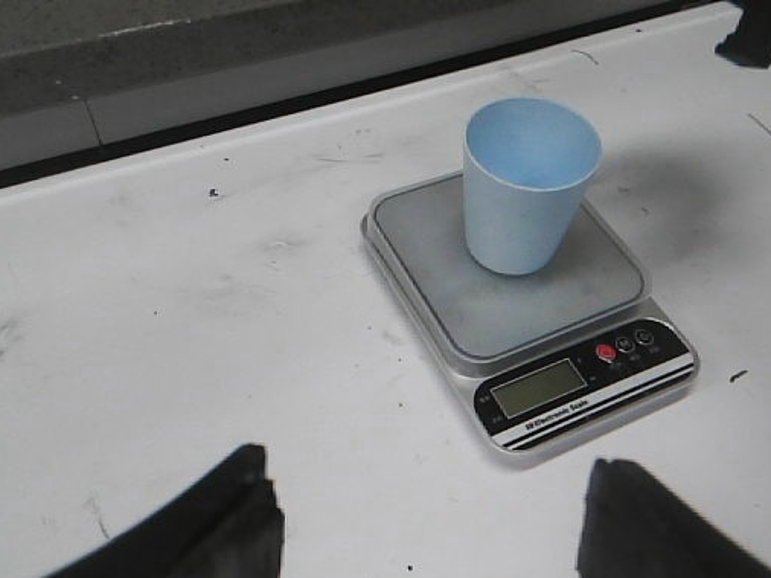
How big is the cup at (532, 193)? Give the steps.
Real span ≈ 9.9 cm
Edges: (532, 98), (532, 272)
Span in pixels = 272 − 98 = 174 px
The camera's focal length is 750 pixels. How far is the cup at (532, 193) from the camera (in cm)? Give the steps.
Depth = focal length × real span ÷ span in pixels = 750 × 9.9 ÷ 174 = 42.7 cm
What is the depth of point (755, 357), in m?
0.483
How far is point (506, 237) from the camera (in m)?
0.423
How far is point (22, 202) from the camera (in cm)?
51.1
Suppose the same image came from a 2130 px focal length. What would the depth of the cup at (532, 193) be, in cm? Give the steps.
Depth = focal length × real span ÷ span in pixels = 2130 × 9.9 ÷ 174 = 121.2 cm
